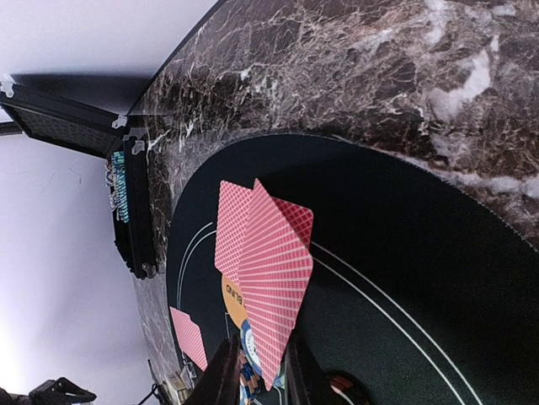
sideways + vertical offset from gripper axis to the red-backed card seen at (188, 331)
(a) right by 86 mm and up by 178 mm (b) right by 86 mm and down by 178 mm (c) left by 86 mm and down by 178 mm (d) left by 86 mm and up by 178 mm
c
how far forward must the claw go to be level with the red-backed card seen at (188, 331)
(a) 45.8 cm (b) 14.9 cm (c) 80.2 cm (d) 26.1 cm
b
